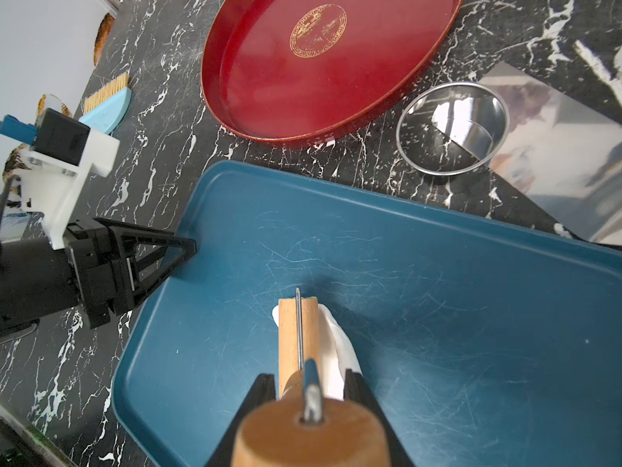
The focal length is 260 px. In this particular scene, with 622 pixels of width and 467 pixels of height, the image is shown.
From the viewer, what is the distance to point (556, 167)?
0.606 ft

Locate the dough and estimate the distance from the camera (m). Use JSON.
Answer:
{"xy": [336, 344], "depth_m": 0.181}

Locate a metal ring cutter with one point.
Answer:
(470, 140)

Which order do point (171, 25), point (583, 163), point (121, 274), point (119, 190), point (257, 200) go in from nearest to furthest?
point (583, 163) < point (121, 274) < point (257, 200) < point (119, 190) < point (171, 25)

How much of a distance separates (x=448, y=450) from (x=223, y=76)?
42.8 cm

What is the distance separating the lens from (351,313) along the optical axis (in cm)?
20.6

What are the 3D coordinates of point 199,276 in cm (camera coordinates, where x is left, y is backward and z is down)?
(12.0, -27.8, 4.3)

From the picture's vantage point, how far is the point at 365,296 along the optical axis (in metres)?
0.206

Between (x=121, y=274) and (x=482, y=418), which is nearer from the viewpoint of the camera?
(x=482, y=418)

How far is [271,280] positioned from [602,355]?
22.6 centimetres

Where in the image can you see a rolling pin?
(298, 335)

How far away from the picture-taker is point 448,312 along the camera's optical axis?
182 millimetres

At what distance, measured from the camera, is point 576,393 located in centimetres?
14.9

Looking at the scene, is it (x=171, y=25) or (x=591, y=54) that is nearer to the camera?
(x=591, y=54)

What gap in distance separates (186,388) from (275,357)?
0.100 m

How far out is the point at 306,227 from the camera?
24.4 cm

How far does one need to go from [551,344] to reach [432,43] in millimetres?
247

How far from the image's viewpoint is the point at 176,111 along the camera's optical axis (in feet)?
1.243

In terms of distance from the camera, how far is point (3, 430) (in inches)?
12.80

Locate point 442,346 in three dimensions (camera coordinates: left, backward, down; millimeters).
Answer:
(-90, -178, 72)
